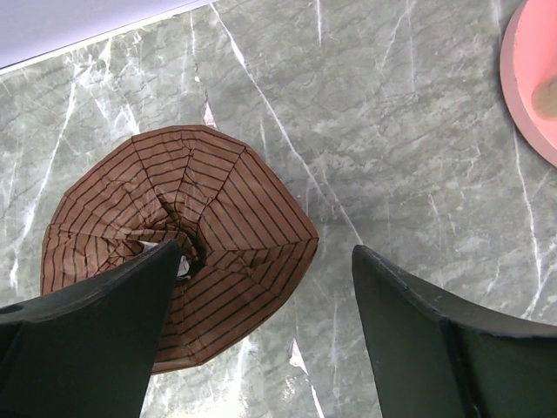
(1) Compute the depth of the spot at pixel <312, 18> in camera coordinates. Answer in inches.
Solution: roughly 10.8 inches
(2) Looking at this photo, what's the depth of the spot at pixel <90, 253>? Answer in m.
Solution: roughly 0.143 metres
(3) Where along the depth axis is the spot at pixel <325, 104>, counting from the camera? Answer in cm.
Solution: roughly 26.9 centimetres
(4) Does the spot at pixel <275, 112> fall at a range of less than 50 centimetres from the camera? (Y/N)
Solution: Y
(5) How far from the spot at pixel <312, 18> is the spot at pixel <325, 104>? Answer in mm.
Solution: roughly 73 millimetres
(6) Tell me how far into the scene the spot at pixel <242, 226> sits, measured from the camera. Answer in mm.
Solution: roughly 148 millimetres
